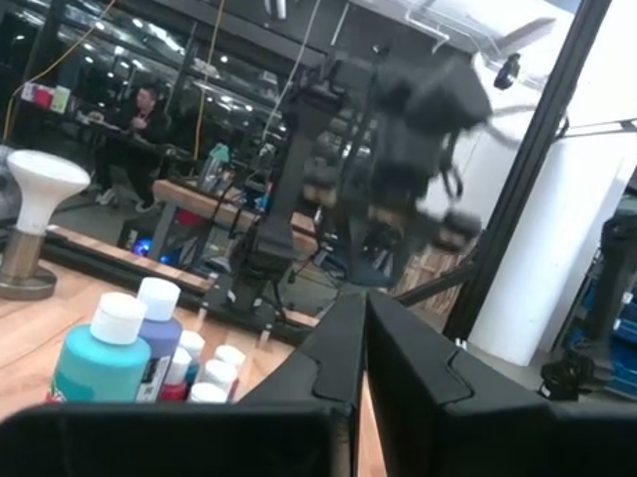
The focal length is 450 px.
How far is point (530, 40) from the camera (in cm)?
370.3
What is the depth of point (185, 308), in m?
0.731
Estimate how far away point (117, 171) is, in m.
3.617
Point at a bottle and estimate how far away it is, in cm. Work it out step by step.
Pixel: (106, 357)
Endpoints: (66, 341), (145, 367)
Size in pixels = sqrt((145 - 66)^2 + (367 - 341)^2) = 83 px
Actual size ≈ 4.7 cm
Distance = focal length * actual size / size in pixels = 450 * 4.7 / 83 = 25.5 cm
